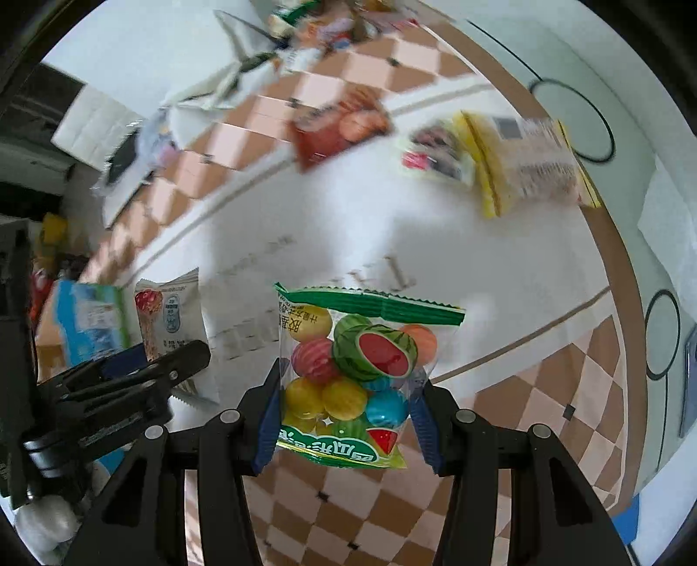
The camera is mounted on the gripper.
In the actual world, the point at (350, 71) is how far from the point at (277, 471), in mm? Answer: Straight line: 413 mm.
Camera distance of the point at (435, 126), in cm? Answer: It's roughly 18.0 cm from the lens.
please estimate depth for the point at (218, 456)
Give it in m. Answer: It's 0.057 m away.
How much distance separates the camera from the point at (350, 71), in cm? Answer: It's 21.1 cm away.
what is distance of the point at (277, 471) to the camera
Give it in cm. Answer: Roughly 21.5 cm.
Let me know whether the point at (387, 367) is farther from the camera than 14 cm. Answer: no
